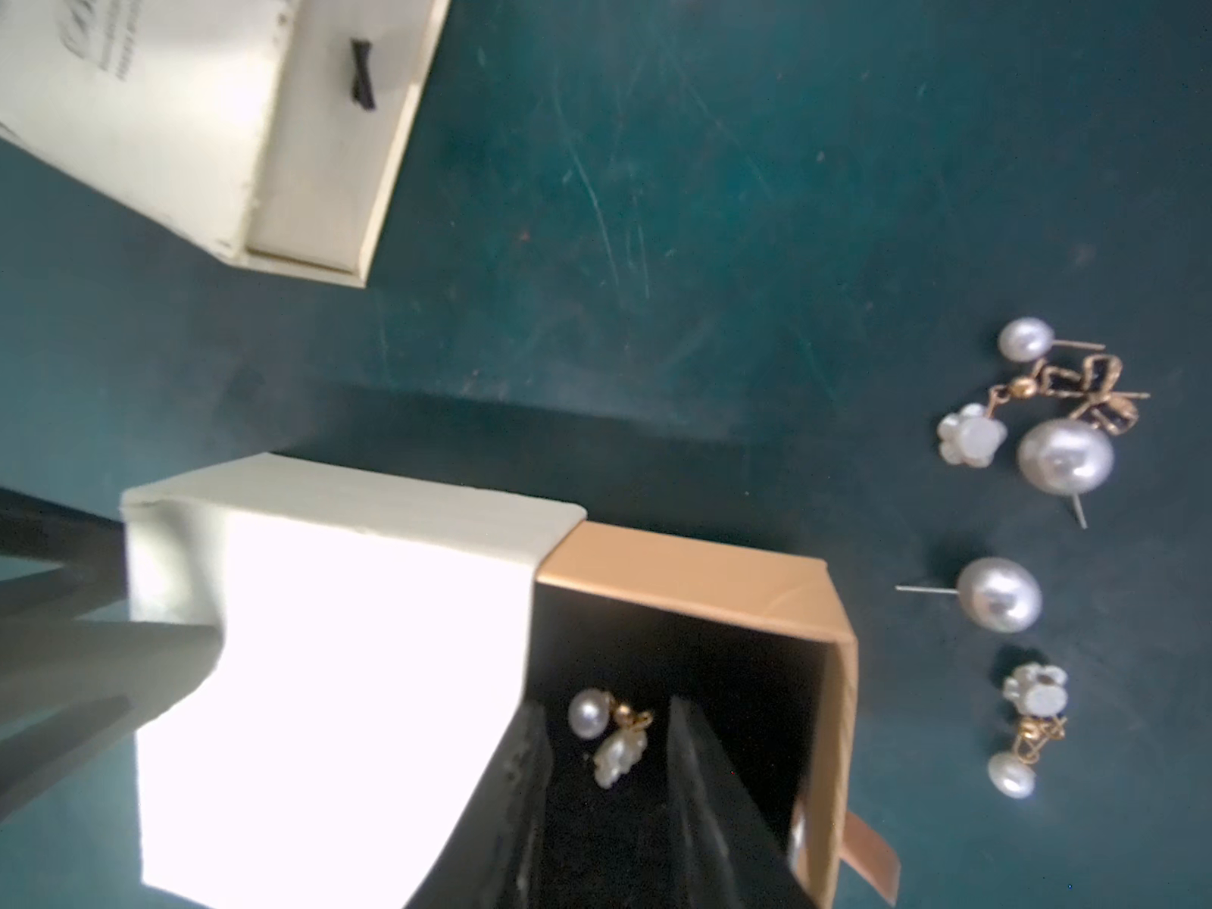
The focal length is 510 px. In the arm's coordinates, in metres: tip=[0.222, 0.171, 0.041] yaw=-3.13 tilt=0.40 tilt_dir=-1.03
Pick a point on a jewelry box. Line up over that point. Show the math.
Jewelry box: at (341, 676)
Going straight down, the gripper lands at: (616, 649)
Error right in the image ≈ -0.051 m
Error up in the image ≈ 0.007 m (measured parallel to the ground, though from here the point appears below the landing spot)
Image right, in the arm's axes = (cos(yaw), sin(yaw)) = (cos(-3.13), sin(-3.13)) = (-1.000, -0.012)
Image up, in the arm's axes = (-sin(yaw), cos(yaw)) = (0.012, -1.000)
Move = error right × image right + error up × image up = -0.051 × (-1.000, -0.012) + 0.007 × (0.012, -1.000) = (0.051, -0.006) m
Target = tip + move = (0.222, 0.171) + (0.051, -0.006) = (0.273, 0.165) m
Distance to move = √(0.051² + (-0.006)²) = 0.051 m
Lined up before the move (within 0.02 m)? 0.051 ≥ 0.02, so no
